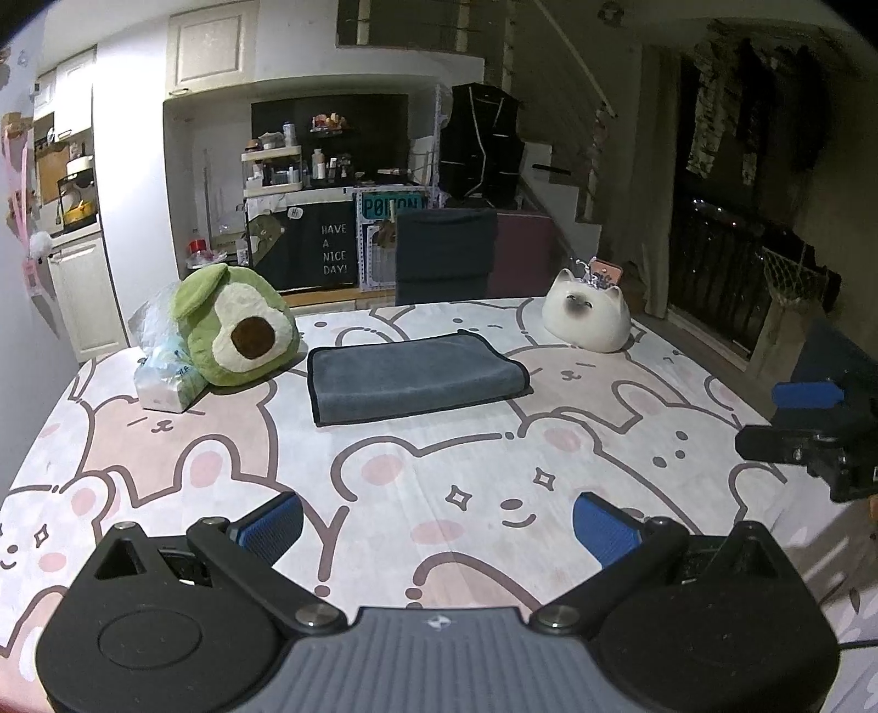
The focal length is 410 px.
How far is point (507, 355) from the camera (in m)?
0.68
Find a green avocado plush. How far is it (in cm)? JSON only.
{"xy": [236, 329], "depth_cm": 53.2}
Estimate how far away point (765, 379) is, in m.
2.01
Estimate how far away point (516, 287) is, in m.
2.25
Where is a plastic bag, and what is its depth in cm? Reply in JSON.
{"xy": [159, 362], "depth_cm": 47.6}
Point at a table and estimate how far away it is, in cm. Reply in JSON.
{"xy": [466, 493], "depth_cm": 42.4}
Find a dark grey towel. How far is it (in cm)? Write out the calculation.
Position in the image: (411, 375)
Edges: (308, 389), (520, 362)
Size in the image = √((520 - 308)² + (389 - 362)²) = 214 px
Physical size ≈ 30.0 cm
Depth = focal length × physical size / size in the image = 410 × 30.0 / 214 = 57.5 cm
